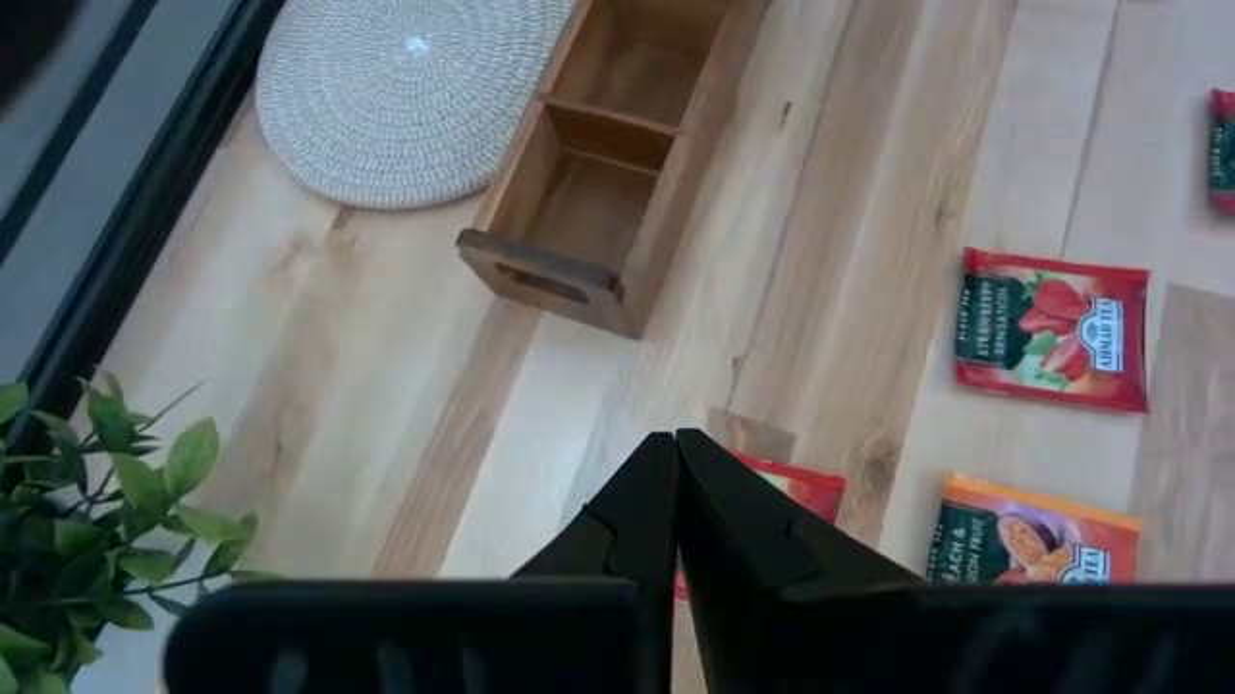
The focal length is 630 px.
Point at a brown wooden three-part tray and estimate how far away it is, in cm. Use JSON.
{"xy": [649, 145], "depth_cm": 28.7}
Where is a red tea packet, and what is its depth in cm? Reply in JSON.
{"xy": [1052, 311], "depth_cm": 27.2}
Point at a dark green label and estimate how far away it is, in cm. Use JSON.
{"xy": [971, 560], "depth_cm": 25.2}
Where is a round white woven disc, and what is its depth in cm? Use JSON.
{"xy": [396, 78], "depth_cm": 35.0}
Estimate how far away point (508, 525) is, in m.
0.285
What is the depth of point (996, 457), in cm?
26.4
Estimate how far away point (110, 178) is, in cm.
37.2
